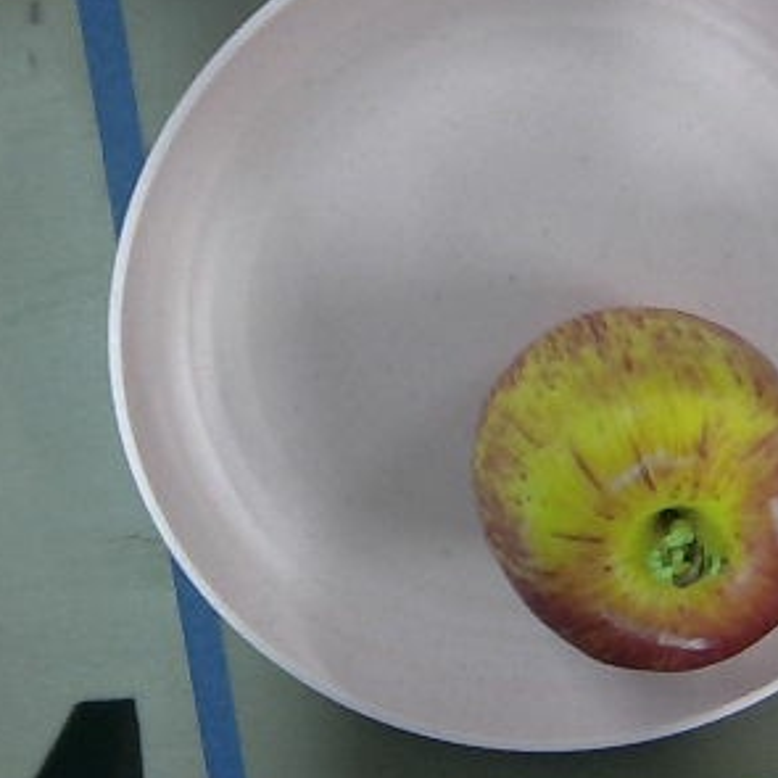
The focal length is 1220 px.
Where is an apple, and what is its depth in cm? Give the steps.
Position in the image: (652, 478)
Edges: (553, 331), (749, 644)
Apparent size = √((749 - 553)² + (644 - 331)²) = 369 px
True size ≈ 7.3 cm
Distance from the camera = focal length · true size / apparent size = 1220 · 7.3 / 369 = 24.1 cm
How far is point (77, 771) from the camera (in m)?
0.13
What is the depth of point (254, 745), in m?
0.33
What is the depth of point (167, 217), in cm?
27.2
